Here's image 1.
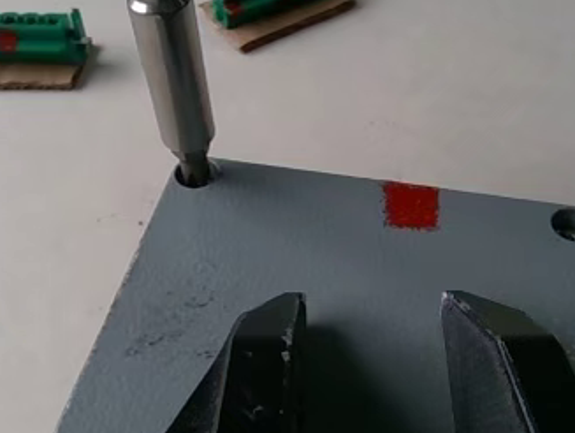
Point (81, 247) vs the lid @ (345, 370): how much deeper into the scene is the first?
0.096 metres
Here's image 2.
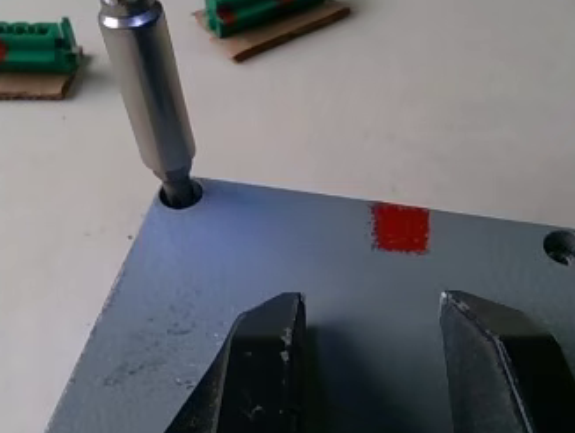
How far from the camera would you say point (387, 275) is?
0.109 metres
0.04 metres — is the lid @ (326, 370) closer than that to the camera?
No
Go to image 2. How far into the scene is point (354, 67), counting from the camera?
0.237 metres
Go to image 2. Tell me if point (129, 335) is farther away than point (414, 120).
No
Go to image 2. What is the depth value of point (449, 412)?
0.087 metres
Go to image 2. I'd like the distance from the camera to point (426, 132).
0.215 metres
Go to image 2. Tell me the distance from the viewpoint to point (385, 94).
0.228 metres
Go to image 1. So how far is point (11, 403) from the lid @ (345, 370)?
0.100 metres
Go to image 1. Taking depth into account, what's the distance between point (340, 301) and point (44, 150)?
0.139 metres
